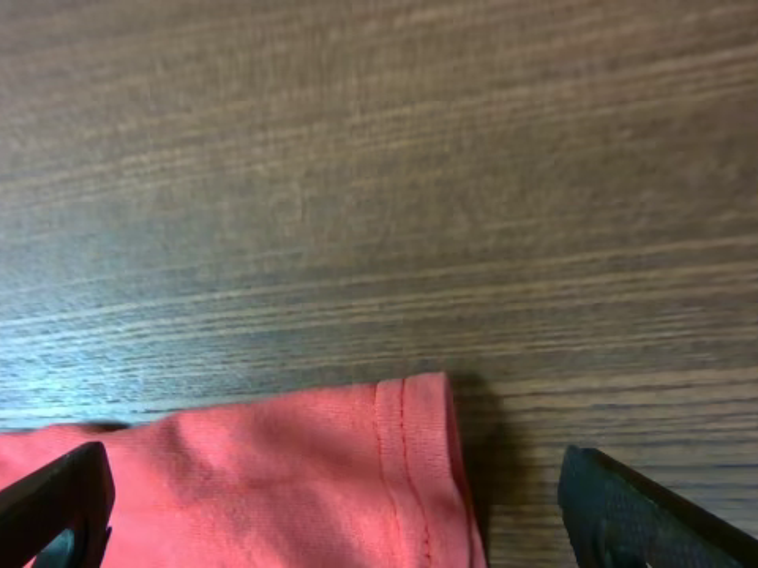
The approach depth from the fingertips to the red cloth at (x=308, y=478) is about 0.6in.
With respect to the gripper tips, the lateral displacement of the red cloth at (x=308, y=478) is 0.3in left.
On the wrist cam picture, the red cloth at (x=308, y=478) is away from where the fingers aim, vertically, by 0.7in down.
